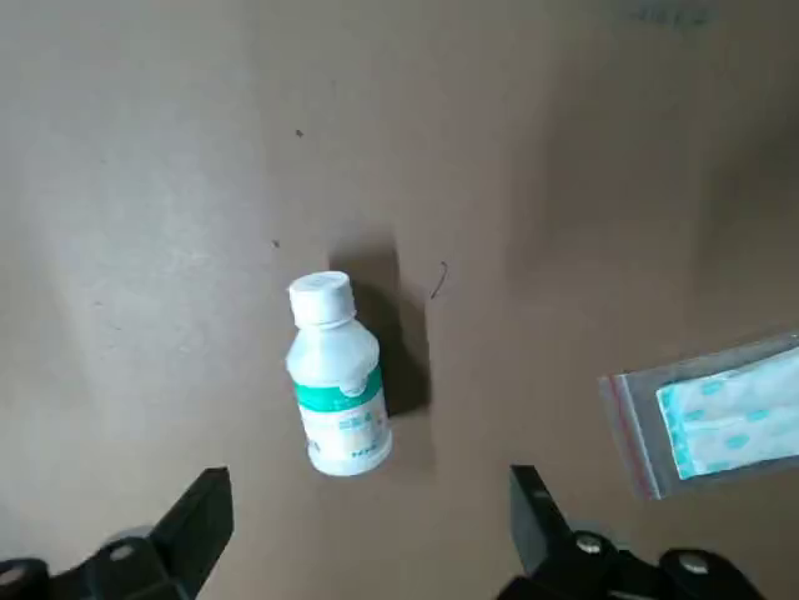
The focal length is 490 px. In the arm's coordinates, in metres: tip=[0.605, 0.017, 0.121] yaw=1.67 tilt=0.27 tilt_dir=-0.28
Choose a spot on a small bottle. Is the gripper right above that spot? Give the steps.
Small bottle: at (333, 355)
Spot straight below the gripper: (407, 329)
Gap right in the image ≈ -0.031 m
Gap up in the image ≈ 0.003 m
Image right, in the arm's axes = (cos(yaw), sin(yaw)) = (cos(1.67), sin(1.67)) = (-0.099, 0.995)
Image up, in the arm's axes = (-sin(yaw), cos(yaw)) = (-0.995, -0.099)
Move = gap right × image right + gap up × image up = -0.031 × (-0.099, 0.995) + 0.003 × (-0.995, -0.099) = (0.000, -0.031) m
New position = tip + move = (0.605, 0.017) + (0.000, -0.031) = (0.605, -0.014) m
Distance to move = √(0.000² + (-0.031)²) = 0.031 m
Lined up (within 0.02 m)? 0.031 ≥ 0.02, so no
